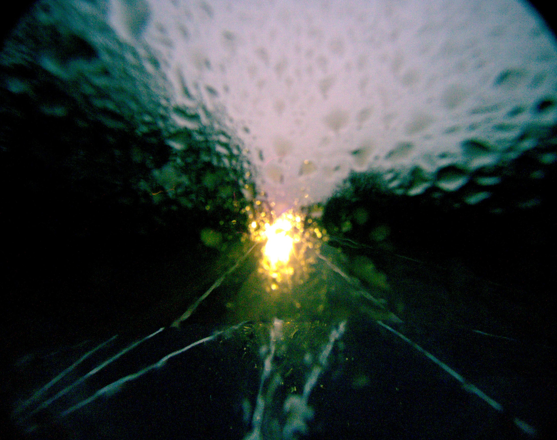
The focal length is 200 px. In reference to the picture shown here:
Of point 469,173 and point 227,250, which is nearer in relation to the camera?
point 227,250

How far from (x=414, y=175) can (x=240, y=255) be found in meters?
26.1

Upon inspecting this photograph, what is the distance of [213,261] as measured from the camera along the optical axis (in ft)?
30.3

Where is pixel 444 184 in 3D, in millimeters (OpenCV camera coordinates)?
(22175, -5054, 26254)

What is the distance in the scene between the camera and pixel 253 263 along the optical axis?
25.4 ft

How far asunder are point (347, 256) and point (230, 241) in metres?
11.8

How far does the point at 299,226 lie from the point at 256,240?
4239cm

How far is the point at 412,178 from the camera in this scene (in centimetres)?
2208

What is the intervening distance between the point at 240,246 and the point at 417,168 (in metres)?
24.7

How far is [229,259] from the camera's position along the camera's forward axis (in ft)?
29.5

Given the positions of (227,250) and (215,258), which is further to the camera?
(227,250)

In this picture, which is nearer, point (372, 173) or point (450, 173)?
point (450, 173)

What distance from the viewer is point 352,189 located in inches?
1246

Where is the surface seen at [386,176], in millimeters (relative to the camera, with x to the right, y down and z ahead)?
(15775, -6749, 28880)

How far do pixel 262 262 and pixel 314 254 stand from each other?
2.70 m

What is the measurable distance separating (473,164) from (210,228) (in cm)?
3566

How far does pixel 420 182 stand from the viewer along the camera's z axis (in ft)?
74.2

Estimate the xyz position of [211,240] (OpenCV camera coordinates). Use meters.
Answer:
(-6.90, 1.87, 19.71)

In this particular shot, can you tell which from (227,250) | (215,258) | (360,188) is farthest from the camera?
(360,188)

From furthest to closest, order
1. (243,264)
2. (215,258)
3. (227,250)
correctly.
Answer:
(227,250)
(215,258)
(243,264)

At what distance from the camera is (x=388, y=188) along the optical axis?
26376 mm

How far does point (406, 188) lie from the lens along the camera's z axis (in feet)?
87.1

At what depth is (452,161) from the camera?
2718 cm
